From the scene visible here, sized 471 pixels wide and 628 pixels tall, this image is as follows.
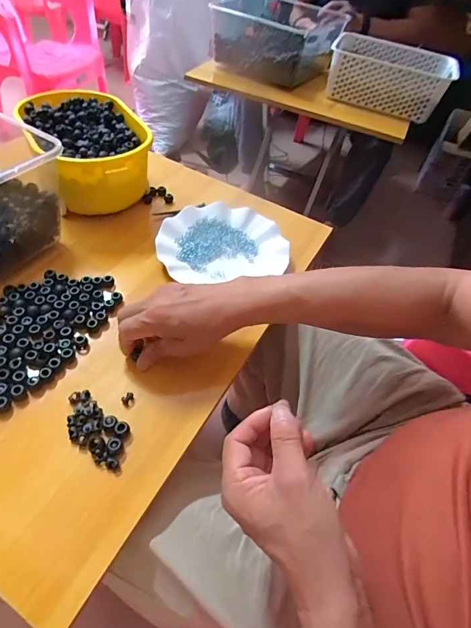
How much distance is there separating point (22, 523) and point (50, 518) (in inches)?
0.82

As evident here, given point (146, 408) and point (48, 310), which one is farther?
point (48, 310)

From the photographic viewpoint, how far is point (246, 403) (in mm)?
747

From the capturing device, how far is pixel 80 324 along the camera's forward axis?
0.43 metres

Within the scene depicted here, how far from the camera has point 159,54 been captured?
5.051 feet

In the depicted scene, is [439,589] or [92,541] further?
[92,541]

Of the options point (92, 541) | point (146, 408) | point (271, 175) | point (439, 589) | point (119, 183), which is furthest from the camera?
point (271, 175)

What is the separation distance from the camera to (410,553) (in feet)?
0.98

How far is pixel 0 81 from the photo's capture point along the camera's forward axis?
1.44m

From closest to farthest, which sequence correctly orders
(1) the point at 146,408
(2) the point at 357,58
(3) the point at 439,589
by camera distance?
(3) the point at 439,589, (1) the point at 146,408, (2) the point at 357,58

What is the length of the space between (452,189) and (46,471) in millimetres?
2008

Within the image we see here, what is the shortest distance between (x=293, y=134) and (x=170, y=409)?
1918 mm

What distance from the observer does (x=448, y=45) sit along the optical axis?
1.56 meters

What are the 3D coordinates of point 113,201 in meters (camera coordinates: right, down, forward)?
(-0.185, -0.171, 0.555)

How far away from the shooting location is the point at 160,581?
33.9 centimetres

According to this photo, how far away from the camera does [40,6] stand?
1.91m

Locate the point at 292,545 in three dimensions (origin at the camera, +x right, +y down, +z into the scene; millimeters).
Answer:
(36, 148, 252)

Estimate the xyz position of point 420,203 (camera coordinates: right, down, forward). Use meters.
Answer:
(0.895, -0.540, 1.879)

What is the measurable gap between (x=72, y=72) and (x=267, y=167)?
36.40 inches

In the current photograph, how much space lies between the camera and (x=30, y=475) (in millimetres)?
337

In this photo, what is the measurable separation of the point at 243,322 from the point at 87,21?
73.15 inches

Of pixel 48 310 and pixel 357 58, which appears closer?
pixel 48 310

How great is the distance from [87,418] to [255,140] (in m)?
1.25
